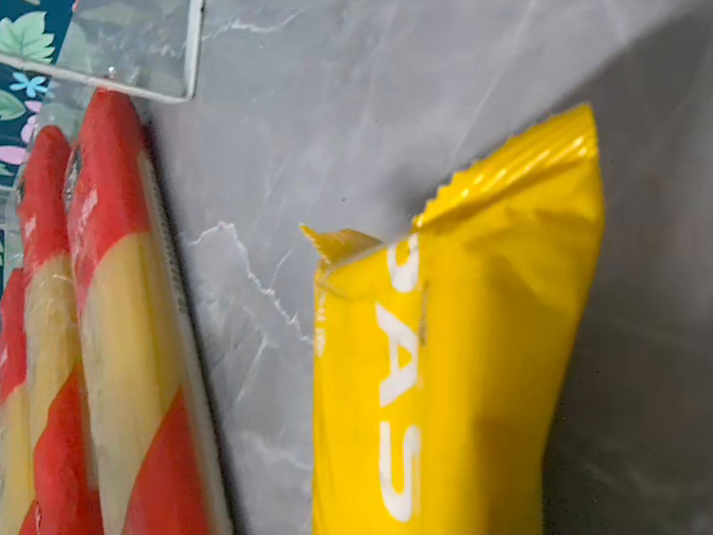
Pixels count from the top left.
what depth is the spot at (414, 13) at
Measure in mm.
167 mm

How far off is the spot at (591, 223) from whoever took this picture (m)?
0.080 m

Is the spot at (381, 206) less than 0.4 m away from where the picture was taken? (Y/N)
Y

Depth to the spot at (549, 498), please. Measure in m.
0.117 m

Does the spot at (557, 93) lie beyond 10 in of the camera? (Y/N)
N

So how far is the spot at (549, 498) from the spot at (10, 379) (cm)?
45.0 cm

